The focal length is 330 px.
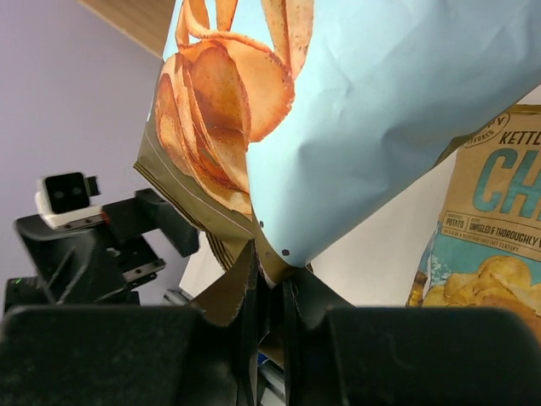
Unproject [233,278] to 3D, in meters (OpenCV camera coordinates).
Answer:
(-0.011, 0.023, 0.100)

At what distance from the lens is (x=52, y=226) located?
302 millimetres

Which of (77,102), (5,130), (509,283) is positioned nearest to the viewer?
(509,283)

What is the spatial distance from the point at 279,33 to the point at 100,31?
715 mm

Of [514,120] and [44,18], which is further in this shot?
[44,18]

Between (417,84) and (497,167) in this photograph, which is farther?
(497,167)

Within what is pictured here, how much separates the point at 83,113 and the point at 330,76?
69.7 centimetres

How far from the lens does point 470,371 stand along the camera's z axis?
0.097 ft

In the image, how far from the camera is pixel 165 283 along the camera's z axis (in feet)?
2.56

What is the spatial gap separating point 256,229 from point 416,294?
0.819 feet

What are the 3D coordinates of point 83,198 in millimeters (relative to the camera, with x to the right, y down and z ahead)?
(-210, -5, 374)

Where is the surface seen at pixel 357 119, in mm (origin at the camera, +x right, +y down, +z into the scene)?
(21, -20, 80)

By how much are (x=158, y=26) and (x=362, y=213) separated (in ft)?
1.95

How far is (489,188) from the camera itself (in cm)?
25.8

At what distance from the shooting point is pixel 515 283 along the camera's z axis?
225 mm

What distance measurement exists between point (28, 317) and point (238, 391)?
1.87 inches

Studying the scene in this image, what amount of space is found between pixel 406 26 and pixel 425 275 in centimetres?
27.1

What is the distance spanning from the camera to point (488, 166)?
26.4 cm

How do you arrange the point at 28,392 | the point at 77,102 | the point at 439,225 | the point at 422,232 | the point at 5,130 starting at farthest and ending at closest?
the point at 77,102 > the point at 5,130 > the point at 422,232 > the point at 439,225 > the point at 28,392

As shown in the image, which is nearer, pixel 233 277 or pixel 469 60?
pixel 469 60

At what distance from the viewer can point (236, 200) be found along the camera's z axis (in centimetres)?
13.3

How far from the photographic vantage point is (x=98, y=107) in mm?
660

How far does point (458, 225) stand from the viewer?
0.28 meters
